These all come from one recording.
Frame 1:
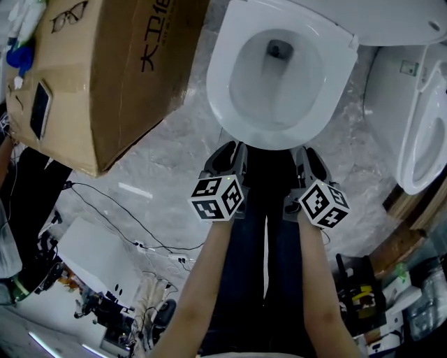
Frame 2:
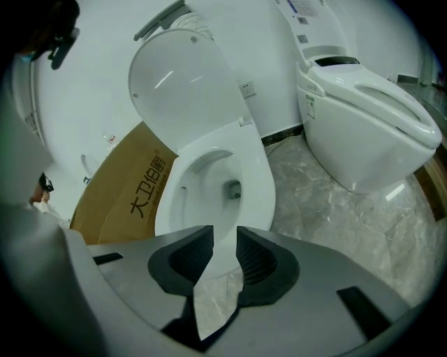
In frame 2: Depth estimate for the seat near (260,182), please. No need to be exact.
Its depth is about 20 centimeters.

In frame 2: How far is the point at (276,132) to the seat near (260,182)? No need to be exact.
Roughly 66 centimeters.

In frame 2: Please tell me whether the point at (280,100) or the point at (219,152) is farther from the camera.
That's the point at (280,100).

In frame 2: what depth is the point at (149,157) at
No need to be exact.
49 centimeters from the camera.

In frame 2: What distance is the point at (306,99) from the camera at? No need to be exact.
32 centimeters or so.

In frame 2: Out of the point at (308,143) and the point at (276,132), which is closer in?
The point at (308,143), I think.

